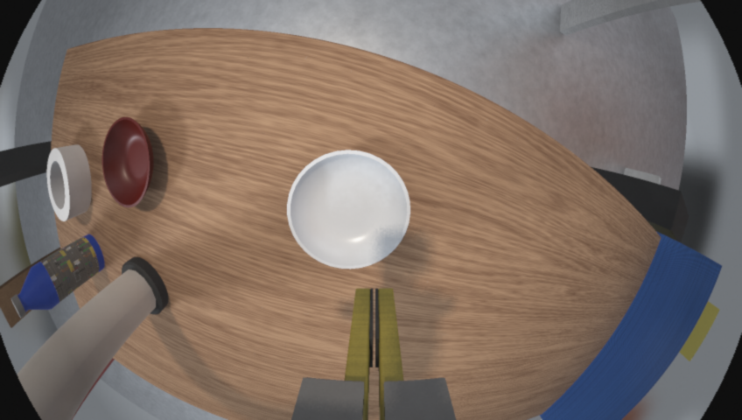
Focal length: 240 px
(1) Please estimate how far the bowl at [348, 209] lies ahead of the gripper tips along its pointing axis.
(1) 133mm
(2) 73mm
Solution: (1)
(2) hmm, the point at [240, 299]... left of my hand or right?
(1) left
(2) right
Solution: (1)
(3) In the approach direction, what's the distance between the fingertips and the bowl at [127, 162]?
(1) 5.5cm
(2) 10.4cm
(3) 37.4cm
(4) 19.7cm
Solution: (2)
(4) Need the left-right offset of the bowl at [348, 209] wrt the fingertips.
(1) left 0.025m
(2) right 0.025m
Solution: (1)
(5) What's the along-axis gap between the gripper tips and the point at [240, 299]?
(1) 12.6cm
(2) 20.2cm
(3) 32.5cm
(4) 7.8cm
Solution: (1)
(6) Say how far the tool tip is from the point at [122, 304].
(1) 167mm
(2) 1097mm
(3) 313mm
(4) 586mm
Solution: (3)
